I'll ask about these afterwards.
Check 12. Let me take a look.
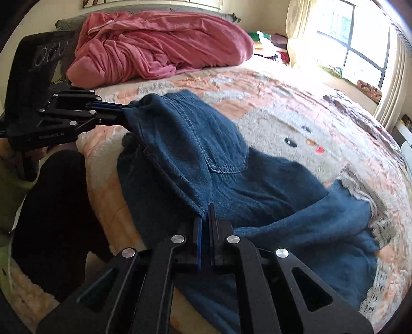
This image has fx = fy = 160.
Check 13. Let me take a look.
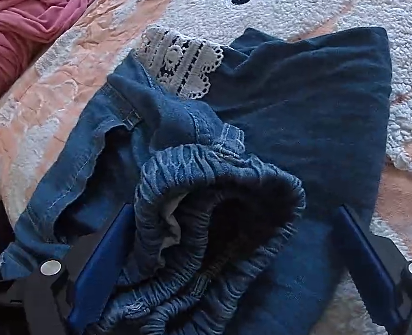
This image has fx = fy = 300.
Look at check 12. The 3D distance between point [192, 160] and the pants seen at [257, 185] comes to 0.07 m.
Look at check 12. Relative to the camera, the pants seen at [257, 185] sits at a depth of 0.15 m.
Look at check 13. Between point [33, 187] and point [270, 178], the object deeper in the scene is point [33, 187].
